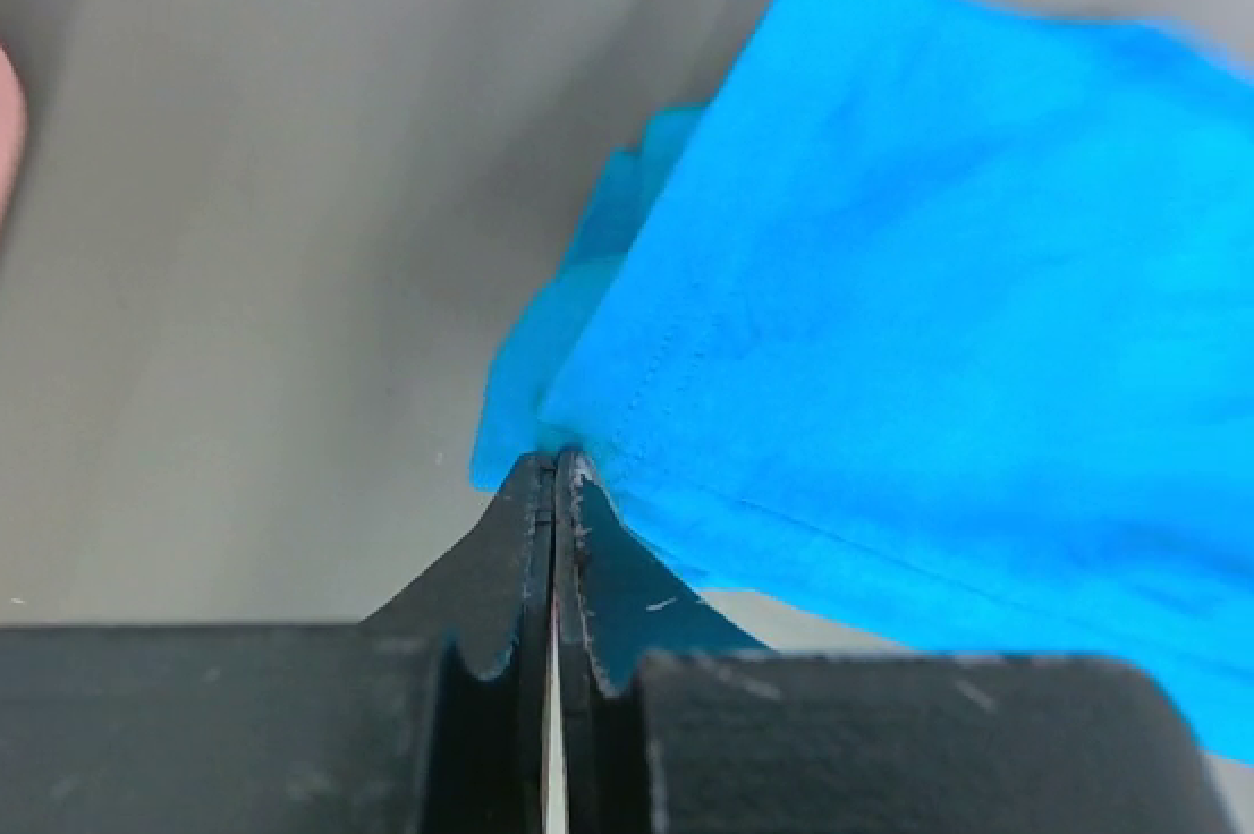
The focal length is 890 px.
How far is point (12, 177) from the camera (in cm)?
20.1
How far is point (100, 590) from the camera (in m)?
0.22
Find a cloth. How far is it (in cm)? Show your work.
Location: (896, 336)
Edge pixels: (857, 625), (1050, 20)
Span in pixels = sqrt((1050 - 857)^2 + (625 - 20)^2) = 635 px
Actual span ≈ 14.9 cm
Distance from the camera = focal length * actual span / span in pixels = 890 * 14.9 / 635 = 20.9 cm
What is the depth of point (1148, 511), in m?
0.22
